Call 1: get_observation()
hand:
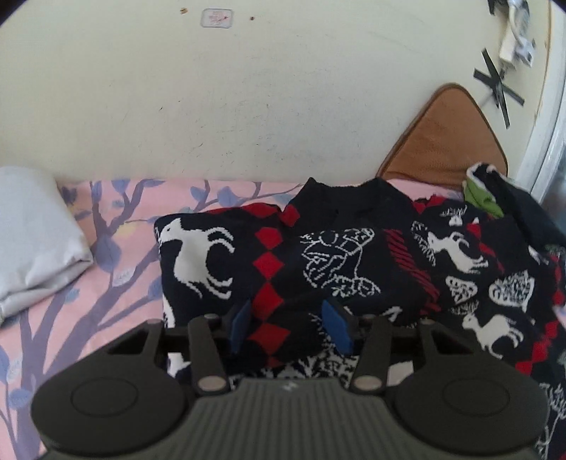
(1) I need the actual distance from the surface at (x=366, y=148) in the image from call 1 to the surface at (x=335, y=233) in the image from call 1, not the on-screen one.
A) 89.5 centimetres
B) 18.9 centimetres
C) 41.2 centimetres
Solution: B
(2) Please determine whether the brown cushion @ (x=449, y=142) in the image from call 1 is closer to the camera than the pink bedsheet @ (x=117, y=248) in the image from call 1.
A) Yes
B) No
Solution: B
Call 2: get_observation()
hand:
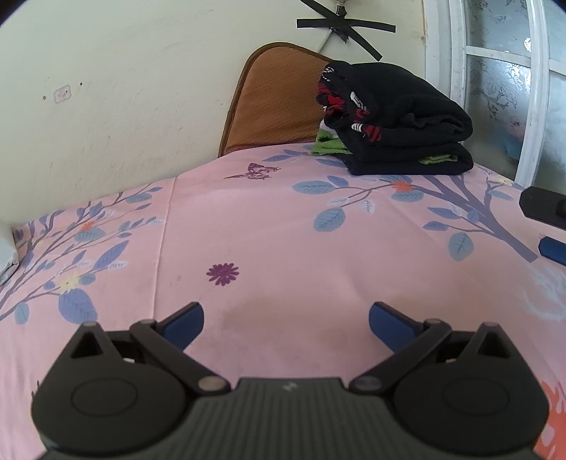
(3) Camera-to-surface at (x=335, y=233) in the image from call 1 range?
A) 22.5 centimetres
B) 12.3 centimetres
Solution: A
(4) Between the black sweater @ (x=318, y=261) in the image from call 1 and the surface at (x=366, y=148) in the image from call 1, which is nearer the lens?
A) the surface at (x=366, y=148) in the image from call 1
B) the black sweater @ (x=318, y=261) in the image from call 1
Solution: B
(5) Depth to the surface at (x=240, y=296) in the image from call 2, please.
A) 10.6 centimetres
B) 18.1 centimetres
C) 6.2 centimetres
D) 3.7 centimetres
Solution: B
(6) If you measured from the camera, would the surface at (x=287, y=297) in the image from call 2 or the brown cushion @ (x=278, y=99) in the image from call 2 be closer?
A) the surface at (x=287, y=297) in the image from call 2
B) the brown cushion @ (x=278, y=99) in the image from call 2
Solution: A
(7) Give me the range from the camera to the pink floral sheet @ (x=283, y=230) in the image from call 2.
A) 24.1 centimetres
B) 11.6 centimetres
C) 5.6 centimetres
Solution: A
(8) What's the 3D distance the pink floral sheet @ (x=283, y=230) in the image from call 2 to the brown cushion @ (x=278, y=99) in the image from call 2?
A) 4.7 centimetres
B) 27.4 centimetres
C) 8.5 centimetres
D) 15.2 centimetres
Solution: B
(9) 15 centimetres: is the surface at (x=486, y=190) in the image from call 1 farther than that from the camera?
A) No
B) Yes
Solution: B
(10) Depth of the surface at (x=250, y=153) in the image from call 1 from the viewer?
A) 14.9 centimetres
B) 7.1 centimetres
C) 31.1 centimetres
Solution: C
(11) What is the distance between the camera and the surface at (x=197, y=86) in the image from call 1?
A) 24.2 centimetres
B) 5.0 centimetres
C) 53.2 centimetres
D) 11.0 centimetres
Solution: A
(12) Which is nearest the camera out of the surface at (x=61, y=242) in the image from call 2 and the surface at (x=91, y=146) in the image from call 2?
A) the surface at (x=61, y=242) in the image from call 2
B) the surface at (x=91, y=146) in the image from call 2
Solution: A
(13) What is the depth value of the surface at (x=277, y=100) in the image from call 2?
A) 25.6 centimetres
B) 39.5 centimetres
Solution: B
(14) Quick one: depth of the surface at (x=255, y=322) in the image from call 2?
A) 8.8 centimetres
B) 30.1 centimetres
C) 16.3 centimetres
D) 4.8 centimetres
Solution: C
